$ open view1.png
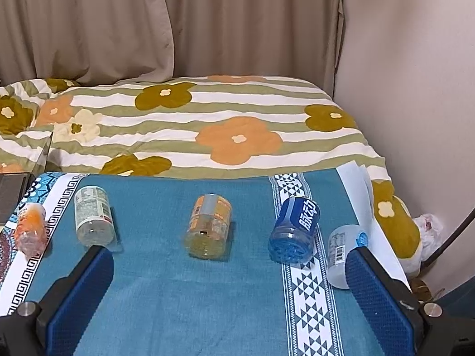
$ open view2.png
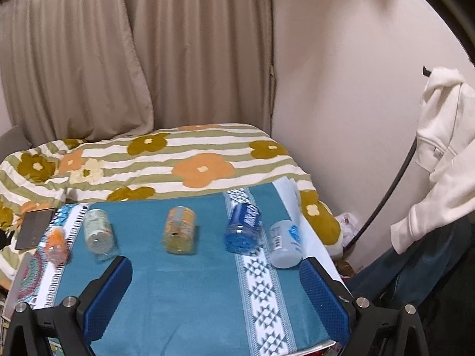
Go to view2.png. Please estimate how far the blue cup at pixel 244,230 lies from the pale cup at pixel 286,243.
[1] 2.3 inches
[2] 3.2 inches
2
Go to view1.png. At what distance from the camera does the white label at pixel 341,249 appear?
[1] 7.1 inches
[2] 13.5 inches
2
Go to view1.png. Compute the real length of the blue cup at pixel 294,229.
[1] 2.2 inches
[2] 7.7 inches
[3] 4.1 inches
3
